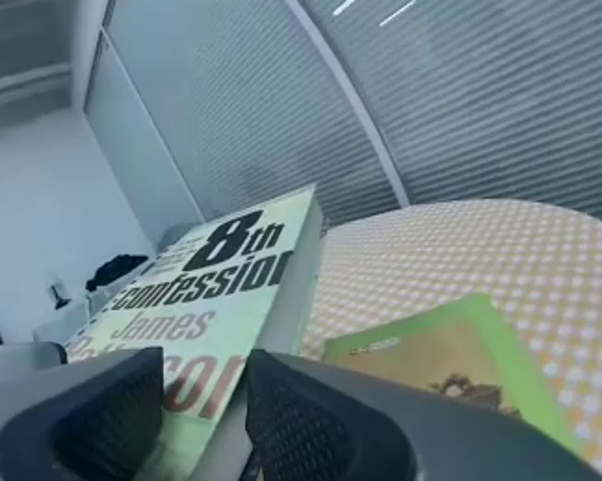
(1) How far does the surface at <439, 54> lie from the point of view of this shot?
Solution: 635 mm, roughly.
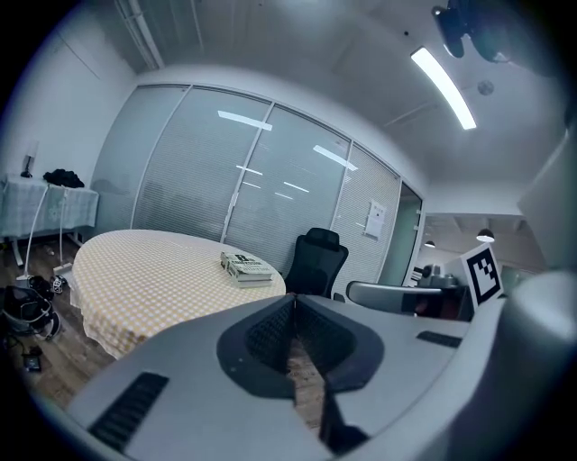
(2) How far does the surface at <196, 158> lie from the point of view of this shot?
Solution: 1113 mm, roughly.
